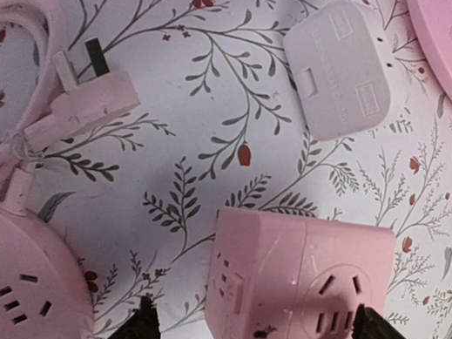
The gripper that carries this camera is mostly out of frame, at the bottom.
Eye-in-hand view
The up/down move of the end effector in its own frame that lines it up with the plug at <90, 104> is 70 millimeters up.
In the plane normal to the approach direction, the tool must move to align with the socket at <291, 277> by 11 millimeters right and 19 millimeters up.
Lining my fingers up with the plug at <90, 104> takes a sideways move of 60 millimeters left.
